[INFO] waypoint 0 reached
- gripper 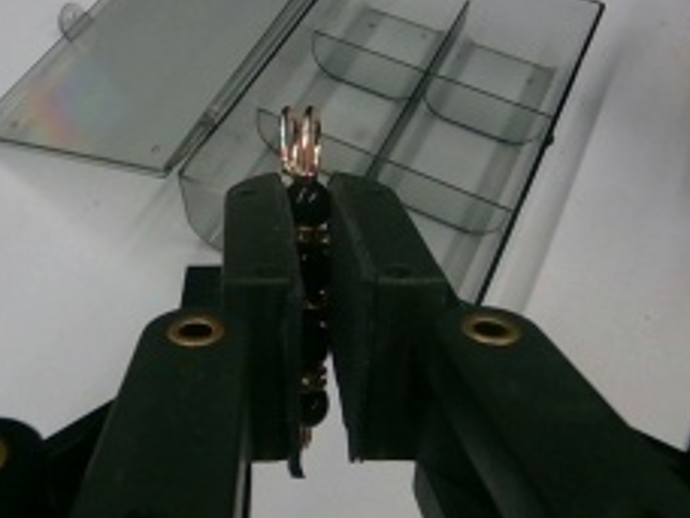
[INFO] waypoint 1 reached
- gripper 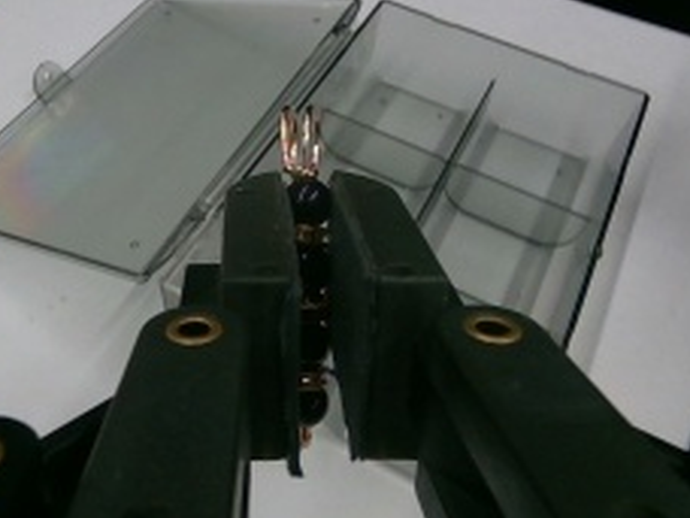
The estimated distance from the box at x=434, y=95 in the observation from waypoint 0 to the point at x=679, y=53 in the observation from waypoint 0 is 5.9 in.
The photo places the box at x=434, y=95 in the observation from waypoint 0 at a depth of 12.9 in.
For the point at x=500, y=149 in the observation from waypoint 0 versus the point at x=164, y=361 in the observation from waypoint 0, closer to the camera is the point at x=164, y=361 in the observation from waypoint 0.
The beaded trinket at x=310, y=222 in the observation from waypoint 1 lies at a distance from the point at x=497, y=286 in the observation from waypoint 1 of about 7.1 in.
